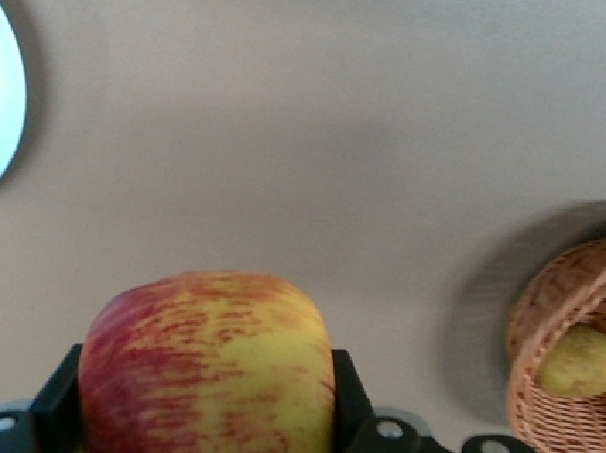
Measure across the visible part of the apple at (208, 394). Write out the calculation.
Physical size ≈ 5.7 cm
Edges: (79, 394), (334, 394)
Size in the image = 334 - 79 = 255 px
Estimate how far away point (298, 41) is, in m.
0.351
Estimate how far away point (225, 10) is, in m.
0.337
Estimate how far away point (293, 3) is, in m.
0.341
